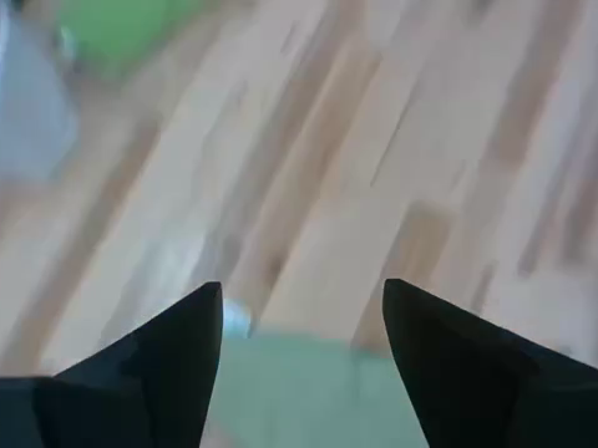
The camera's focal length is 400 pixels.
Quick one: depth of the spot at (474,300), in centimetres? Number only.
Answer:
40.1
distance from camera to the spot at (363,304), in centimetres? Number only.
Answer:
39.2
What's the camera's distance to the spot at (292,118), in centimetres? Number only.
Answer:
42.3
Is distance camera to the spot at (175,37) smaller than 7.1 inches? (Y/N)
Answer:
N.
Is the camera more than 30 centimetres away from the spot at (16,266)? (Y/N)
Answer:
Y.
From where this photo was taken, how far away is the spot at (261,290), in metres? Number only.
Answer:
0.386
